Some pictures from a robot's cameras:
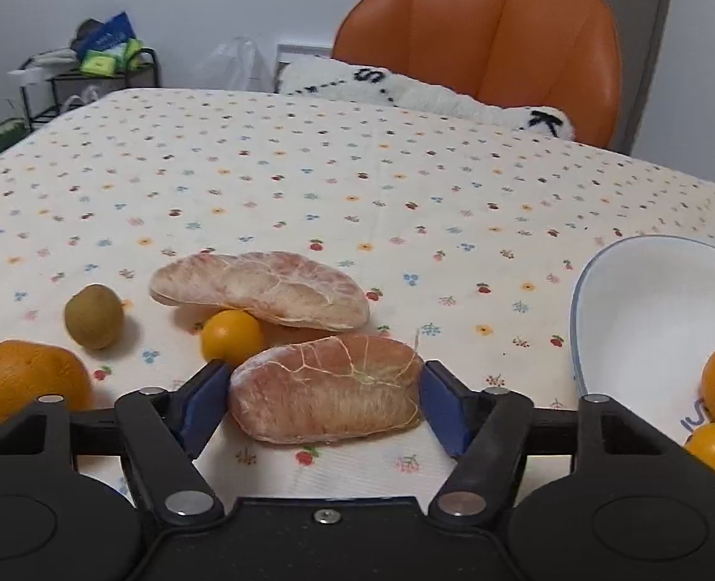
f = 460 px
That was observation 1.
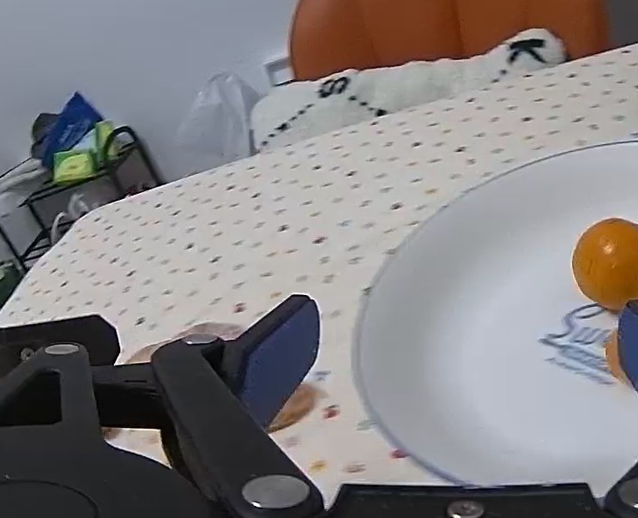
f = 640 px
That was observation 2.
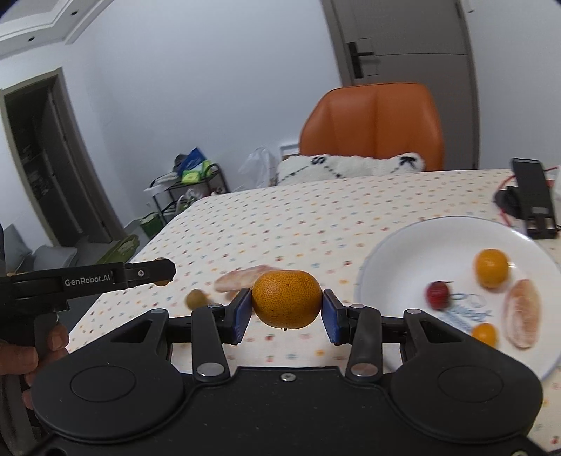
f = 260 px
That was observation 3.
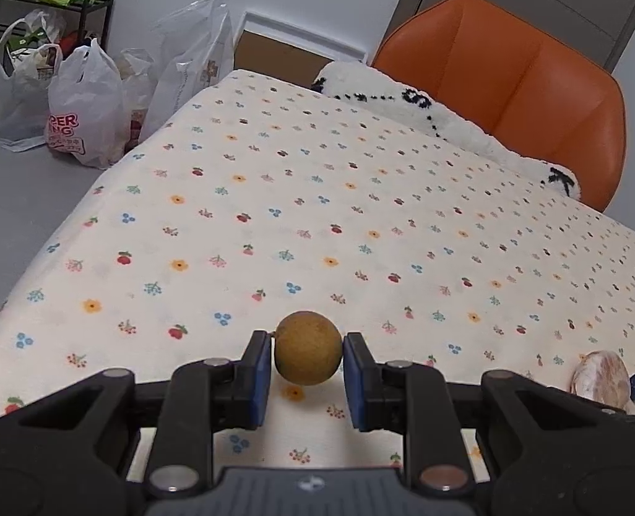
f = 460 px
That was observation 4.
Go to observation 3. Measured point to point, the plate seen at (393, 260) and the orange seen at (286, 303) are 158 mm apart.
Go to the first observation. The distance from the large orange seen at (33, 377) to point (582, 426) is 151 mm.
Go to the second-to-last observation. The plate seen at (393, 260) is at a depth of 244 mm.
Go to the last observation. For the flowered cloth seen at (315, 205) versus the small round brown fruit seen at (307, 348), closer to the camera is the small round brown fruit.
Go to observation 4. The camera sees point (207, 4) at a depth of 1244 mm.
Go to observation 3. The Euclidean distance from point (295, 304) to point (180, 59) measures 2061 mm.
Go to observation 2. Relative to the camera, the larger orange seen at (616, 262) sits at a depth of 243 mm.
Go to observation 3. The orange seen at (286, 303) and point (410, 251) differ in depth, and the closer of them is the orange seen at (286, 303).
